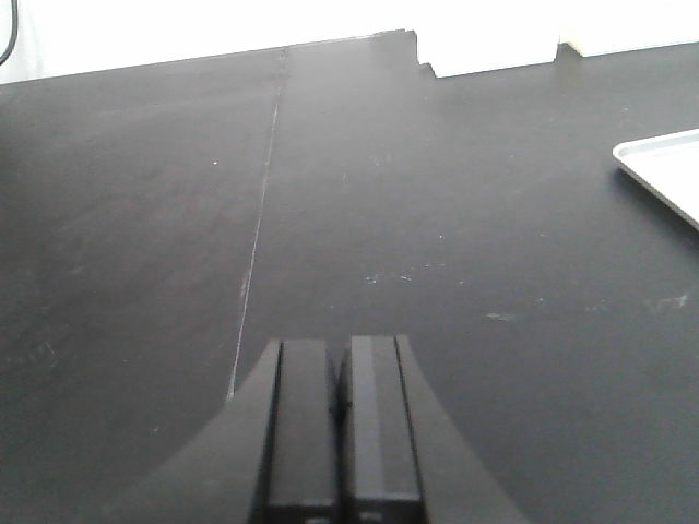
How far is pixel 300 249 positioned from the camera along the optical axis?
0.36 meters

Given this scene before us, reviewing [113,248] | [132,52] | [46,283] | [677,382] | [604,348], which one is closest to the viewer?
[677,382]

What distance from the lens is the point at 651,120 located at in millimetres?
446

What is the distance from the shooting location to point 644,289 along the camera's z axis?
0.964 ft

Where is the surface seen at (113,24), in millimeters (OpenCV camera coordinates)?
(-314, -298, 740)

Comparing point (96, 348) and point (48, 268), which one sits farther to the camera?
point (48, 268)

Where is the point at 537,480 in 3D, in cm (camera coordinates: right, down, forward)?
(7.9, 9.7, 21.6)

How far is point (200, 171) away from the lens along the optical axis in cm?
47.7

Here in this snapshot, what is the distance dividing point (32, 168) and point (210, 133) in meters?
0.18

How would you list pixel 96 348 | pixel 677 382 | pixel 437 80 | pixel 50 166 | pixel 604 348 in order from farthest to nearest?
pixel 437 80 > pixel 50 166 > pixel 96 348 > pixel 604 348 > pixel 677 382

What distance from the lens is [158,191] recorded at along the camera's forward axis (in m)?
0.46

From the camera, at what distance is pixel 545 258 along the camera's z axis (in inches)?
12.80

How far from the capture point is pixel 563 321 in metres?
0.28

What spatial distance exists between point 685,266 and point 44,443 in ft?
1.15

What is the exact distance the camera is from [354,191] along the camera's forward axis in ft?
1.37

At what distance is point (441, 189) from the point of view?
1.320ft

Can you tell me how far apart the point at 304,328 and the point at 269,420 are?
0.719 feet

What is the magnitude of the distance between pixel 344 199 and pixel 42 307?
0.718ft

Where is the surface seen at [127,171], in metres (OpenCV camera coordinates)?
(-0.197, -0.063, 0.495)

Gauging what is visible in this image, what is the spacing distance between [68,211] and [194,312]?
19.8cm

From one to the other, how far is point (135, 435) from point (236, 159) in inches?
11.27

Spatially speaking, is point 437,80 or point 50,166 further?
point 437,80

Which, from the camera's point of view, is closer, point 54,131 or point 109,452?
point 109,452
